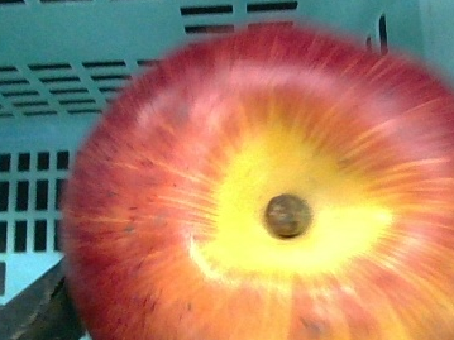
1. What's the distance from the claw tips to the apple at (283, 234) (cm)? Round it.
about 3 centimetres
